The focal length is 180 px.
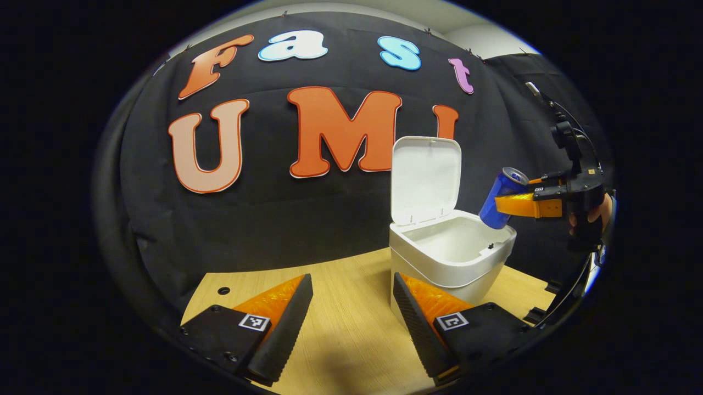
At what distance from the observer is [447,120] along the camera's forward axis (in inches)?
23.59

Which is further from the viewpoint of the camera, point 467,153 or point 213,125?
point 467,153

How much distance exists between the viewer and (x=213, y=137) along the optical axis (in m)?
0.358

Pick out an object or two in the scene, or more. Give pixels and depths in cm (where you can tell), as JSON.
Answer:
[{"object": "pop can", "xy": [492, 208]}, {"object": "wooden desk", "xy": [341, 328], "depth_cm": 32.8}, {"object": "white bin", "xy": [439, 269], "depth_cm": 19.8}]

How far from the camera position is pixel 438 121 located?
58.5cm

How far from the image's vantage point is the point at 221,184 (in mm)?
405

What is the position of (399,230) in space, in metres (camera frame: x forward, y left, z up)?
(0.344, -0.100, -0.069)

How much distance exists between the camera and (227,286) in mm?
434

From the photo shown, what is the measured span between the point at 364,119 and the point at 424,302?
1.777 ft

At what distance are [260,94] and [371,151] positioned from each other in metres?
0.402

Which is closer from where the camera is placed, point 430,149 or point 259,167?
point 430,149

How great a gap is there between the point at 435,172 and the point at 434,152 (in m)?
0.049

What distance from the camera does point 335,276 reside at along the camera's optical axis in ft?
1.760

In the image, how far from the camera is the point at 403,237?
0.940 ft

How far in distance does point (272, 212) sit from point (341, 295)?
0.349m

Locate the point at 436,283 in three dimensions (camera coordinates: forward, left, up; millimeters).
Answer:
(203, -122, -134)

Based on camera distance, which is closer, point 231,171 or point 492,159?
point 231,171

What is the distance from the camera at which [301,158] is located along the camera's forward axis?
469 mm
